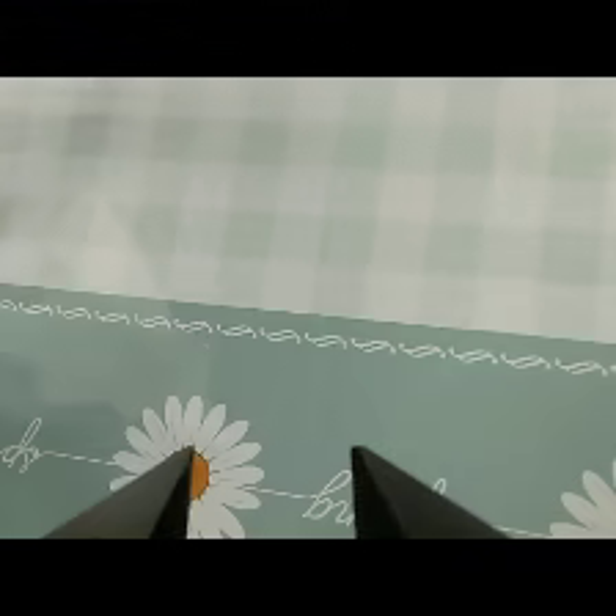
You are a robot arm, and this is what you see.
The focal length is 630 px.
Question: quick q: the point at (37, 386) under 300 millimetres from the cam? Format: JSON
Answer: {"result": false}

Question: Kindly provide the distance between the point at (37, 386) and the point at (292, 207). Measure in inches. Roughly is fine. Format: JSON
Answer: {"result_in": 10}

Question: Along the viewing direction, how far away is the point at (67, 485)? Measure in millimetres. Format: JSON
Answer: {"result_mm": 491}

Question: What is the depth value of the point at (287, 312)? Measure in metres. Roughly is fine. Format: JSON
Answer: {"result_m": 0.48}

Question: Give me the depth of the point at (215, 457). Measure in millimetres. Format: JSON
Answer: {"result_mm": 469}

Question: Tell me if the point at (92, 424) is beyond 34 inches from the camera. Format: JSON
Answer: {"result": false}

